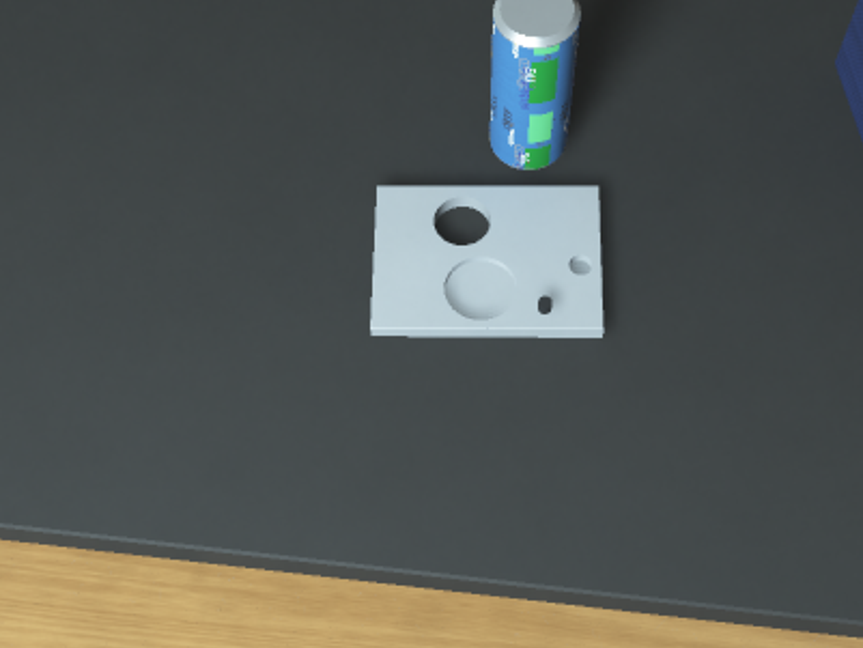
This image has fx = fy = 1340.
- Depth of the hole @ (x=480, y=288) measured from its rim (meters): 0.006 metres
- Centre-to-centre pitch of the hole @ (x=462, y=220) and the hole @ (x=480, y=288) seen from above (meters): 0.053 metres
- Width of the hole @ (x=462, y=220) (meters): 0.038 metres
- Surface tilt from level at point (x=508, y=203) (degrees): 0 deg
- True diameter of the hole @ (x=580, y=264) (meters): 0.015 metres
